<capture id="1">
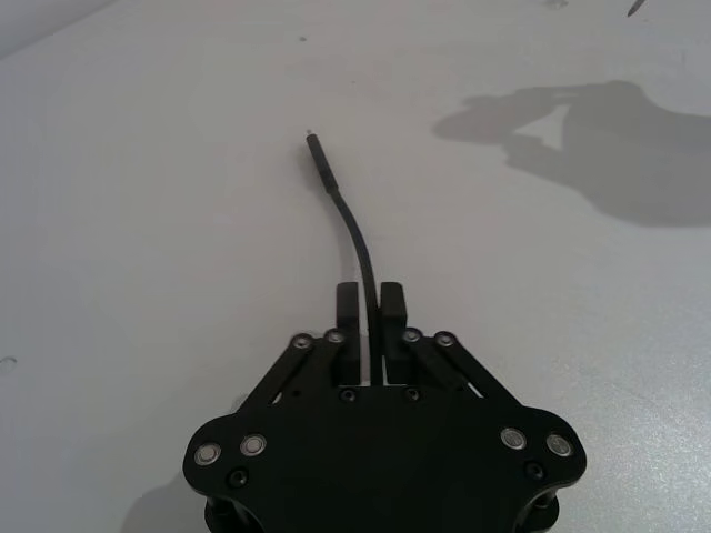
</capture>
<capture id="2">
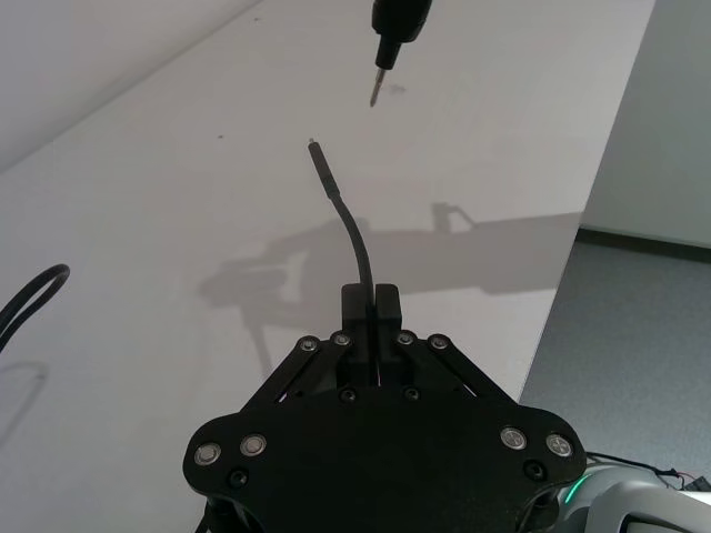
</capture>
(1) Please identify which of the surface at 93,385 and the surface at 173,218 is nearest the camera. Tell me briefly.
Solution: Should be the surface at 93,385.
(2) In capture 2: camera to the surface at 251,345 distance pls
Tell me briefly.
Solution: Depth: 0.311 meters.
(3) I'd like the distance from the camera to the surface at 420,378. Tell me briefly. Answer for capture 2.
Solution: Maybe 0.139 meters.
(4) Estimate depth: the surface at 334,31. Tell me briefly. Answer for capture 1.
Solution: I'd estimate 0.318 meters.
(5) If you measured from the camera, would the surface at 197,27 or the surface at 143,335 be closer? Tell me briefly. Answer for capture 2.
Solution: The surface at 143,335 is closer to the camera.
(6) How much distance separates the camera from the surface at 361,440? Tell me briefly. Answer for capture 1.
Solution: Its depth is about 0.097 meters.
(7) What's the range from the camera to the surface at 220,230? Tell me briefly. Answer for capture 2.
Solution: I'd estimate 0.384 meters.
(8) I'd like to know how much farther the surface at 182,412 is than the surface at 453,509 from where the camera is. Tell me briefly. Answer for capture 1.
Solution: Roughly 0.098 meters.
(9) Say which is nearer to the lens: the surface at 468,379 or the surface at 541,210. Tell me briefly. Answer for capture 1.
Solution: The surface at 468,379 is the nearer one.
